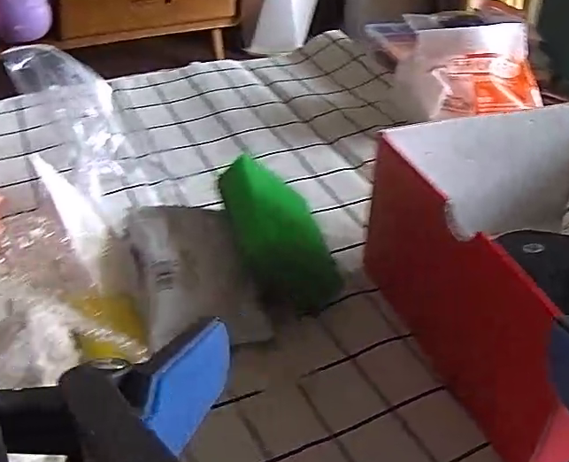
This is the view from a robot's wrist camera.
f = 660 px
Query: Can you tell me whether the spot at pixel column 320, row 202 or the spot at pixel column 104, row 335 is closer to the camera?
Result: the spot at pixel column 104, row 335
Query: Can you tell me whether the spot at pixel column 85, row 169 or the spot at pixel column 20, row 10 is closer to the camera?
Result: the spot at pixel column 85, row 169
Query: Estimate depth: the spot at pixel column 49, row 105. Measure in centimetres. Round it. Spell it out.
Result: forty-nine centimetres
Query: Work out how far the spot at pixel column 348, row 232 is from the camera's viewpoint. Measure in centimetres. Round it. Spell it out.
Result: forty-eight centimetres
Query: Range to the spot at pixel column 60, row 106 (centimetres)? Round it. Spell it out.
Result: forty-nine centimetres
